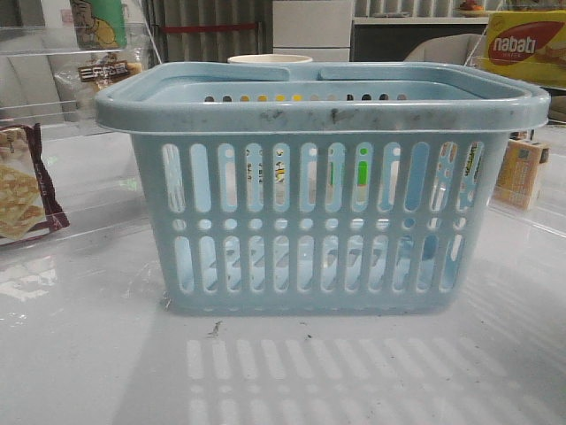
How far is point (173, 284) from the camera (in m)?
0.354
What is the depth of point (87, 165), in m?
0.738
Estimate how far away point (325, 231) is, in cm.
32.8
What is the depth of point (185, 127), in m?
0.271
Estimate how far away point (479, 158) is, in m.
0.306
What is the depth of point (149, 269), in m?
0.437
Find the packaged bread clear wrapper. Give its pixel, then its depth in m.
(80, 76), 0.549 m
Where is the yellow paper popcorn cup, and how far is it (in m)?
(260, 57), 0.680 m
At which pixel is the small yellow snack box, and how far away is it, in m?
(514, 183), 0.543 m
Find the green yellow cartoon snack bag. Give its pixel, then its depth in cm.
(99, 25), 58.6 cm
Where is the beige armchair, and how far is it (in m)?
(463, 49), 1.629 m
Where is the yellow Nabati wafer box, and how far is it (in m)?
(531, 45), 0.583 m
